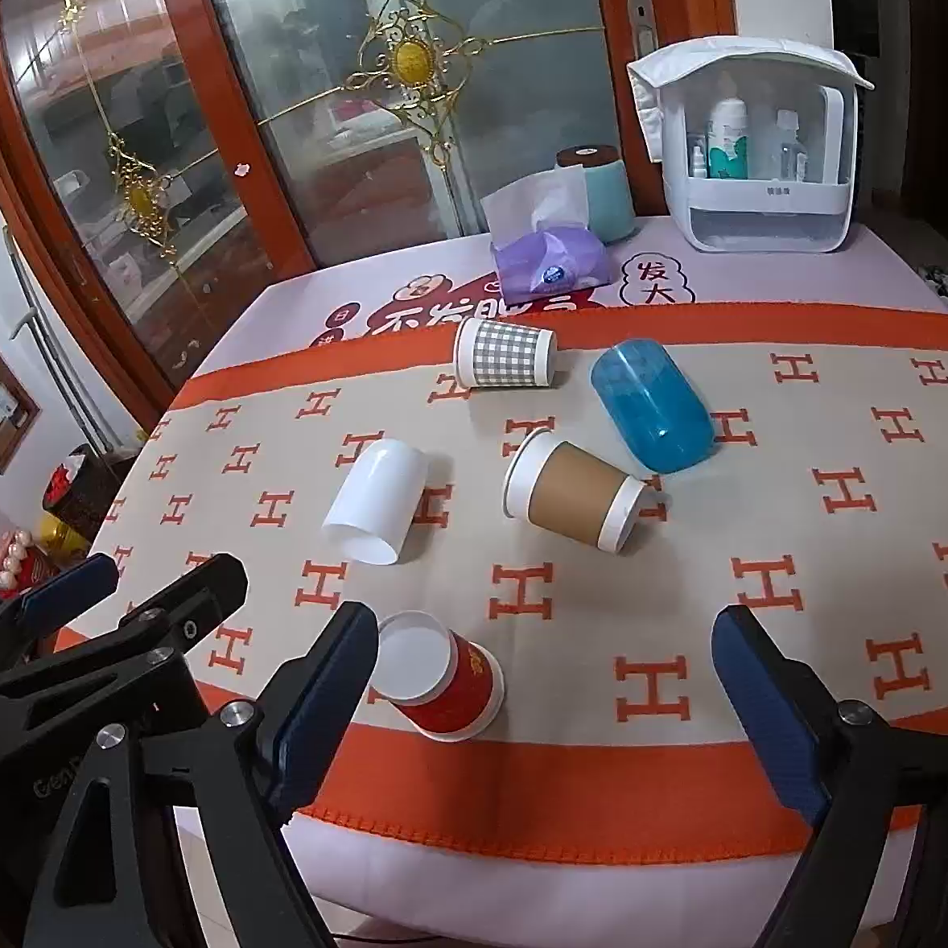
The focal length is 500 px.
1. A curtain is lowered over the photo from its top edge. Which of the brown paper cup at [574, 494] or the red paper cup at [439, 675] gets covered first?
the brown paper cup
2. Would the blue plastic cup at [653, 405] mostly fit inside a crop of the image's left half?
no
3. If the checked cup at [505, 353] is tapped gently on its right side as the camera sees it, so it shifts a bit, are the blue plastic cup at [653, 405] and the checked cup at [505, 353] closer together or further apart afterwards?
further apart
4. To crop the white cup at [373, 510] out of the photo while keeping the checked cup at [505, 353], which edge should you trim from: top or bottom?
bottom
